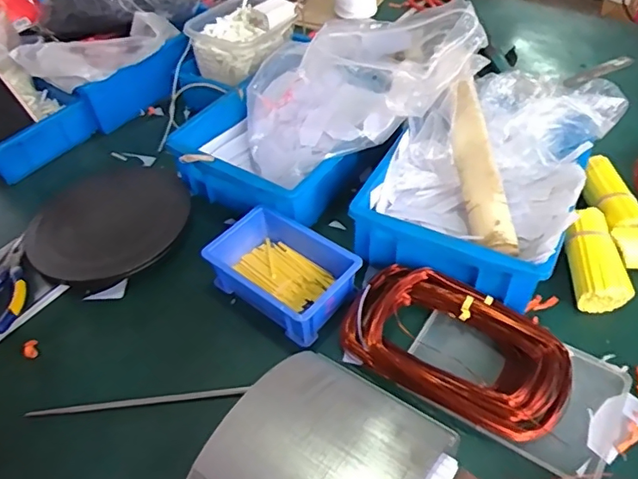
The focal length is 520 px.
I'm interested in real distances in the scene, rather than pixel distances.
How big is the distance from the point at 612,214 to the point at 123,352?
54.5cm

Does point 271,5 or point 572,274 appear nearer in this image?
point 572,274

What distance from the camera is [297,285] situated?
0.563m

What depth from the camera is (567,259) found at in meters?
0.548

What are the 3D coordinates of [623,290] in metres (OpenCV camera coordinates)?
(0.292, 0.049, 0.503)

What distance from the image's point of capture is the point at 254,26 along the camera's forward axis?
2.556 ft

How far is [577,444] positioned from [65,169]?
0.719m

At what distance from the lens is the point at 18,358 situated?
54.1 centimetres

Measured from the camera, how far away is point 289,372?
0.980ft

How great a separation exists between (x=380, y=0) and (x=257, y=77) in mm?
521

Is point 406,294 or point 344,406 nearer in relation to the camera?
point 344,406

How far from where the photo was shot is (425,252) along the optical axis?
1.748ft

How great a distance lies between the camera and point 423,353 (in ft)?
1.669

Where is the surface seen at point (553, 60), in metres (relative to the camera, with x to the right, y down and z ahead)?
(0.399, -0.305, 0.896)

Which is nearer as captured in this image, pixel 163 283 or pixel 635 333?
pixel 635 333

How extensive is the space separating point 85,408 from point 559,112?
58.8 cm

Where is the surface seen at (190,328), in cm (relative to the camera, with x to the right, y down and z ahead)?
(-13.6, 9.5, 55.7)

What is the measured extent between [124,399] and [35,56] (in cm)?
48.9

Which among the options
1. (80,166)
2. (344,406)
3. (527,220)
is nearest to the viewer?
(344,406)

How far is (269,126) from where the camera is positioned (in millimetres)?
676

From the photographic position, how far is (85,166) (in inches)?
29.63

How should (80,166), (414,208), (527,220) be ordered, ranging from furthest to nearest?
(80,166)
(414,208)
(527,220)

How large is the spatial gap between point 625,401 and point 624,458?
0.169 ft
